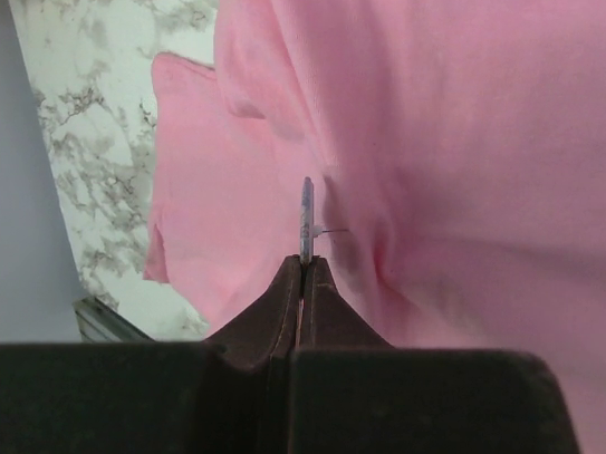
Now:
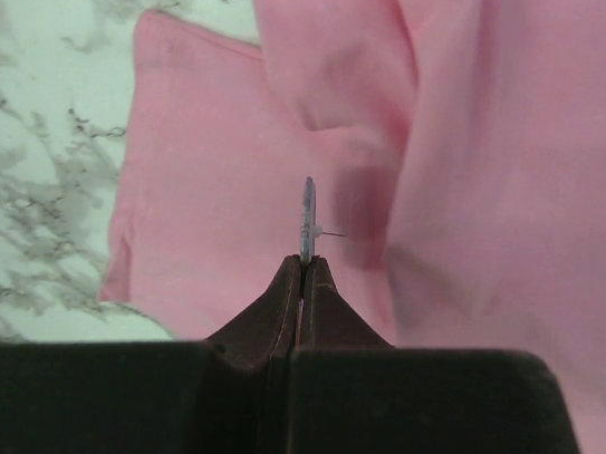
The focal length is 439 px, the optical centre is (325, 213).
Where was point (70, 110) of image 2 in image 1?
[140, 105]
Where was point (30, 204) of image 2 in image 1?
[116, 182]
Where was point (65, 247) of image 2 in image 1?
[136, 218]
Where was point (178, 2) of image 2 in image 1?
[204, 15]
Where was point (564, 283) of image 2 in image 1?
[484, 262]
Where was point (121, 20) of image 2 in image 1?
[169, 32]
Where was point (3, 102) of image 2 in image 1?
[102, 99]
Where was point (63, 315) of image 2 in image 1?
[134, 277]
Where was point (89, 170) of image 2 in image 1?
[151, 153]
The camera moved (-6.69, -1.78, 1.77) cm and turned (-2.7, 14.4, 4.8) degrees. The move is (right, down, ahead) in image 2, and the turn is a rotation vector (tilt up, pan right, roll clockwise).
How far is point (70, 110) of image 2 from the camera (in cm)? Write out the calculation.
Match in image 1: (140, 105)
Lens distortion: small
Without the rotation = (140, 105) rotated by (2.7, -14.4, -4.8) degrees = (-24, 87)
Disparity in x = -24 - 70 = -94 px
Pixels from centre = -24 - 325 = -349 px
Depth = (focal length * move right - pixels from centre * move ahead) / disparity = (439 * (-6.69) - (-349) * 1.77) / (-94) = (-2936.91 - (-617.73)) / (-94) = -2319.18 / (-94) = 24.7 cm
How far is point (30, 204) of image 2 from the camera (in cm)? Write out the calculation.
Match in image 1: (116, 182)
Lens distortion: small
Without the rotation = (116, 182) rotated by (2.7, -14.4, -4.8) degrees = (-46, 180)
Disparity in x = -46 - 30 = -76 px
Pixels from centre = -46 - 325 = -371 px
Depth = (focal length * move right - pixels from centre * move ahead) / disparity = (439 * (-6.69) - (-371) * 1.77) / (-76) = (-2936.91 - (-656.67)) / (-76) = -2280.24 / (-76) = 30.0 cm
